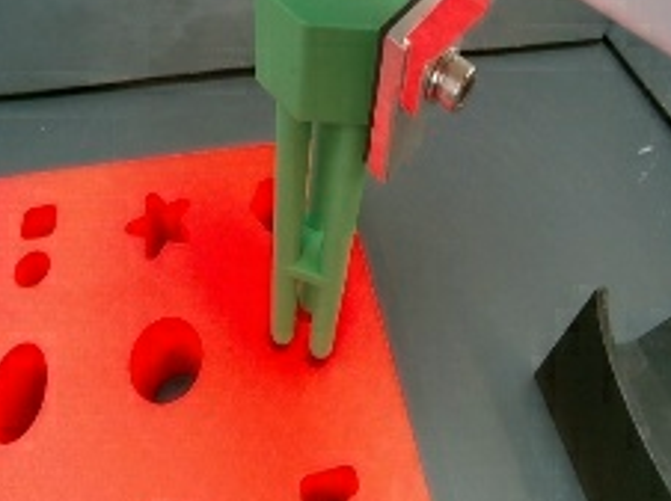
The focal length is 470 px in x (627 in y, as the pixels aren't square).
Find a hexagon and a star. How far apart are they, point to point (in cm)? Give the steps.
Hexagon: at (322, 13), depth ~ 11.6 cm
Star: at (161, 223), depth ~ 29.0 cm
Difference across the image ~ 10.7 cm
Depth difference = 29.0 - 11.6 = 17.4 cm
Total distance = sqrt(difference across the image**2 + depth difference**2) = sqrt(10.7**2 + 17.4**2) = 20.4 cm
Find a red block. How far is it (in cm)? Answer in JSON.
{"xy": [63, 327], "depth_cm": 23.6}
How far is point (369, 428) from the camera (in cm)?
22.2
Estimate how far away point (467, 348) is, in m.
0.304
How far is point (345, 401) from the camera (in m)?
0.227
